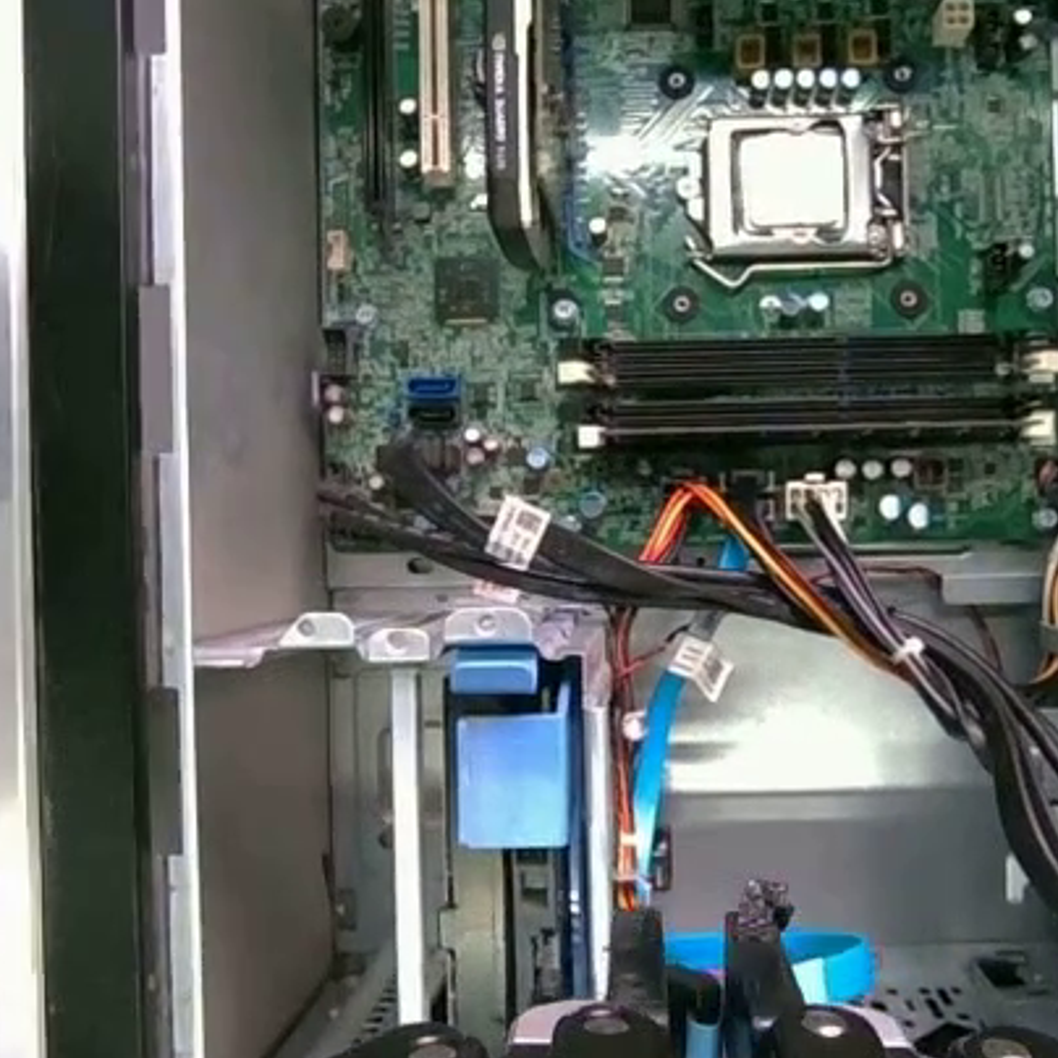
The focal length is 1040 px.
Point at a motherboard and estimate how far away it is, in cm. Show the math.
Pixel: (690, 179)
Opposite edges: (323, 226), (1054, 226)
Size in the image = 1054 - 323 = 731 px
Real size ≈ 24.3 cm
Depth = focal length * real size / size in the image = 1040 * 24.3 / 731 = 34.6 cm
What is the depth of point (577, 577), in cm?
28.4
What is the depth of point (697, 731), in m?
0.36
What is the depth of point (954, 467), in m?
0.34
